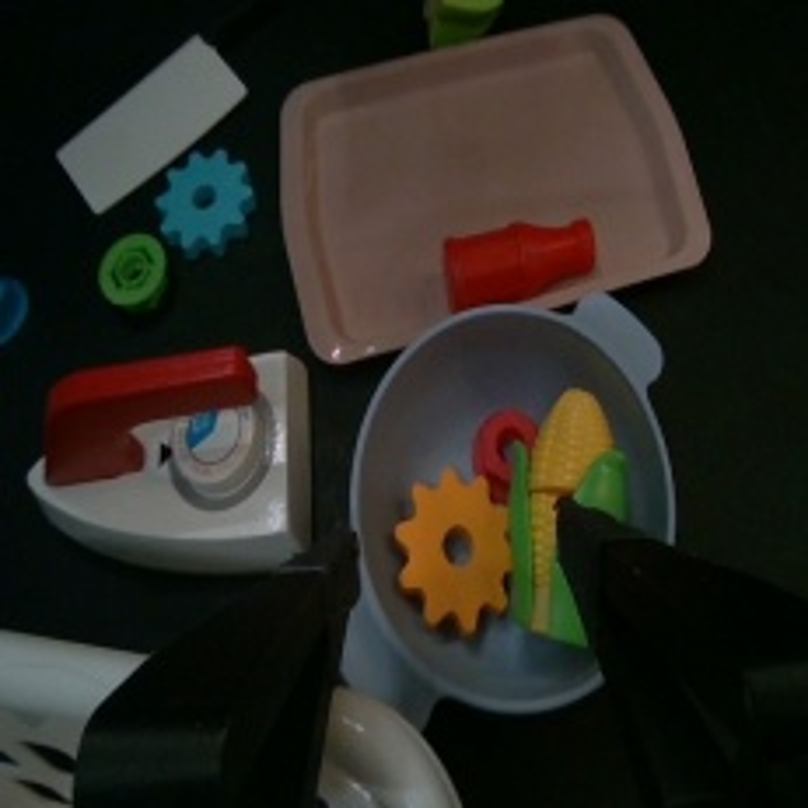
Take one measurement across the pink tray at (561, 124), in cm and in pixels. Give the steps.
True span ~ 23.6 cm
Edge pixels: (284, 233), (676, 129)
Span in pixels = sqrt((676 - 284)**2 + (233 - 129)**2) = 406 px
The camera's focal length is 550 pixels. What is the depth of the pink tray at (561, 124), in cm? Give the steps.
Distance from the camera = focal length * true span / span in pixels = 550 * 23.6 / 406 = 32.0 cm
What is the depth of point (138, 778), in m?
0.068
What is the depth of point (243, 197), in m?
0.320
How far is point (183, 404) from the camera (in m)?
0.212
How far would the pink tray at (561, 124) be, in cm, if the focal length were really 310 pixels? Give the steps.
Distance from the camera = focal length * true span / span in pixels = 310 * 23.6 / 406 = 18.0 cm
